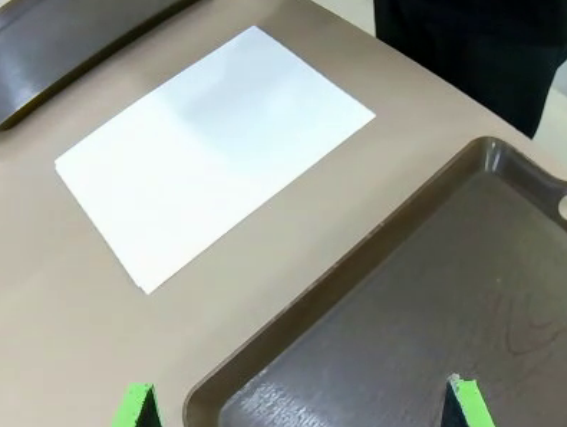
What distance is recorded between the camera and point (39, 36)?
2.280ft

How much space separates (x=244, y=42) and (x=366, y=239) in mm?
327

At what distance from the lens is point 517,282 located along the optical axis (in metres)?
0.419

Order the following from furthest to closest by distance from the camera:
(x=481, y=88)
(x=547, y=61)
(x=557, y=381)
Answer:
(x=481, y=88) → (x=547, y=61) → (x=557, y=381)

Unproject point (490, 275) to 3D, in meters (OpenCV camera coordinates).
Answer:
(0.180, 0.053, 0.426)

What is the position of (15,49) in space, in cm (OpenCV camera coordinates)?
(-40.8, -25.2, 69.1)

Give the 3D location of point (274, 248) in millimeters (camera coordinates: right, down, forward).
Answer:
(-8, 31, 472)

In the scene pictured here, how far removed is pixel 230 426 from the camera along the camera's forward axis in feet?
1.271

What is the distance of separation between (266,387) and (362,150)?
0.252 meters

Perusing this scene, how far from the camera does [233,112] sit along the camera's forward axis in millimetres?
564

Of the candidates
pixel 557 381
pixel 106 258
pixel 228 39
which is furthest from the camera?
pixel 228 39

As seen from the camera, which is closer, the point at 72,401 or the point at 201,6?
the point at 72,401

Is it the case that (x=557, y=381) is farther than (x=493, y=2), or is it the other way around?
(x=493, y=2)

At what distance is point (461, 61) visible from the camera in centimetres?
71.9

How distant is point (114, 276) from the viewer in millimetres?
477

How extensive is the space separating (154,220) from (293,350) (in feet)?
0.636

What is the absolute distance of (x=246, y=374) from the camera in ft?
1.314

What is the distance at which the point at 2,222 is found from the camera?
530 millimetres

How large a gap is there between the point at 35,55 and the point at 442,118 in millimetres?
564

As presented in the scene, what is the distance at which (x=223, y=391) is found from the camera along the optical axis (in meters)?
0.393

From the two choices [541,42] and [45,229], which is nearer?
[45,229]

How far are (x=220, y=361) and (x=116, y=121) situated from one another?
315 millimetres

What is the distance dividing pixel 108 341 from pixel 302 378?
0.592 feet
